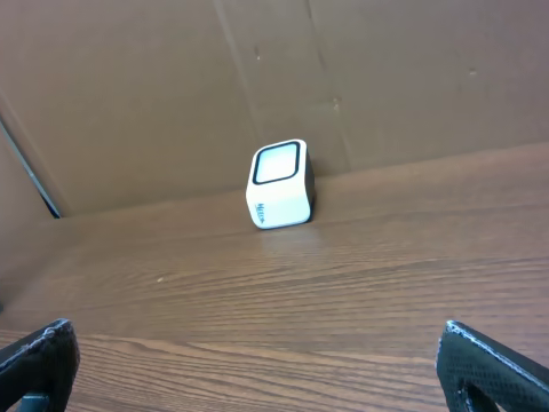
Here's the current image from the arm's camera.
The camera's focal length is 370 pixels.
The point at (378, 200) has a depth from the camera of 53 centimeters.
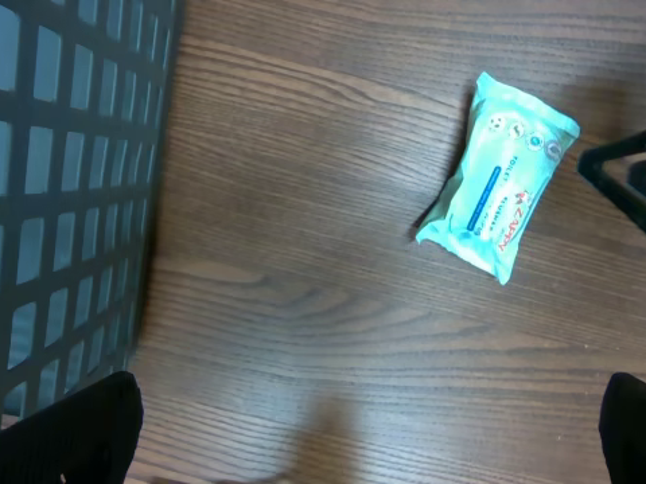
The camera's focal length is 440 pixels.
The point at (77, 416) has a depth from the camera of 8 centimeters.
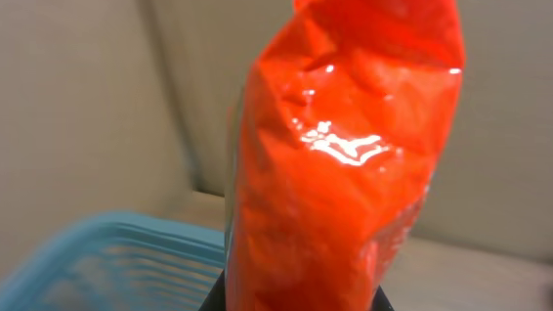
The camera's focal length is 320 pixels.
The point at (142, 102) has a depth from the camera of 66 centimeters.
